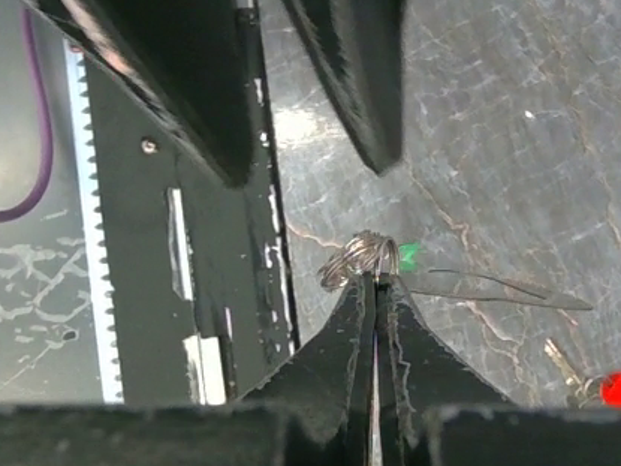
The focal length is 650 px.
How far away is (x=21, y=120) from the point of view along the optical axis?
0.445 meters

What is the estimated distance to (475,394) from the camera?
3.20 inches

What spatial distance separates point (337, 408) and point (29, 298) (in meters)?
0.409

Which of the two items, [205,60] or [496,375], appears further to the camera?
[496,375]

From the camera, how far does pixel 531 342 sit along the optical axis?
15.15 inches

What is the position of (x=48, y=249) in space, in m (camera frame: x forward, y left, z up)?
(0.440, 0.167, -0.010)

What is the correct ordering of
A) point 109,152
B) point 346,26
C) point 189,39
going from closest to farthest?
point 346,26
point 189,39
point 109,152

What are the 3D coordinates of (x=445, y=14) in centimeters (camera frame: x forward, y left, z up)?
(39.5, -8.5, 13.7)

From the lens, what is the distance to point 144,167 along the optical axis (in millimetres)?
427

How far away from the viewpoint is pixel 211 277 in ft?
1.381

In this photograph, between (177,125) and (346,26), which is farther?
(177,125)

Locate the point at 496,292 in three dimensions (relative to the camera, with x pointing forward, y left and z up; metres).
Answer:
(0.389, -0.115, -0.037)

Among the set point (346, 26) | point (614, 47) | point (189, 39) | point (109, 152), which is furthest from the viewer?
point (109, 152)

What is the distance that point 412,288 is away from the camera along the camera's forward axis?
1.308ft

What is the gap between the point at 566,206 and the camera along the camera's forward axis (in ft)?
1.249

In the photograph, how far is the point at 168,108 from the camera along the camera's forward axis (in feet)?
0.415

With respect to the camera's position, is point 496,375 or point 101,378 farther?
point 101,378

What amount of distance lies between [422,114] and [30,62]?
0.258m

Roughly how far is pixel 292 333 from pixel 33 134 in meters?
0.214

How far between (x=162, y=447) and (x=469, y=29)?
39.8cm

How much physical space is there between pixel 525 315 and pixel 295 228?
15.3cm

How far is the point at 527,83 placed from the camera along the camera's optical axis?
0.385 metres

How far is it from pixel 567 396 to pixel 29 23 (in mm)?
417
